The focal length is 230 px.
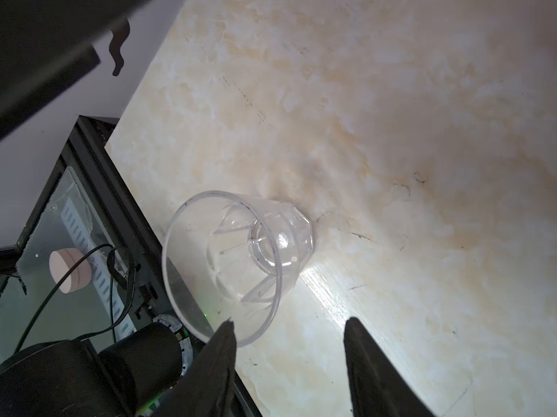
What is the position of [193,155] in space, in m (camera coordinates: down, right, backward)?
(-0.054, -0.091, -0.254)

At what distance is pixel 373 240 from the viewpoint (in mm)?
181

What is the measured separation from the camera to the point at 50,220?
0.376 metres

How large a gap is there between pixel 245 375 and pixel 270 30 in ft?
1.012

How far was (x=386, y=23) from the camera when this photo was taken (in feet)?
0.547

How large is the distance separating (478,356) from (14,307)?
26.26 inches

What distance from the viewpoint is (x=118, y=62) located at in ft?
1.038

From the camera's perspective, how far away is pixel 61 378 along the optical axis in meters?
0.165

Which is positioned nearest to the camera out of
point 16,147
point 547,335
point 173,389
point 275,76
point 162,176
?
point 173,389

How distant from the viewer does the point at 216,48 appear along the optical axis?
0.233m

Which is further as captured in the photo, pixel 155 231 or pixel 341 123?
pixel 155 231

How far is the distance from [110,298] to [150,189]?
148 millimetres

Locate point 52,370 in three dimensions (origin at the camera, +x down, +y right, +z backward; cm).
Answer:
(9.9, -14.8, -16.6)

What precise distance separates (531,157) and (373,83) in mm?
110

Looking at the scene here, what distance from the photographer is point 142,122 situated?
0.935 ft

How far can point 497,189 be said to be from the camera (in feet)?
0.477

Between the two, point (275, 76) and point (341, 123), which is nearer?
point (341, 123)

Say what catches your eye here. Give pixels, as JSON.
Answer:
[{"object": "short clear faceted glass", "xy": [240, 263]}]
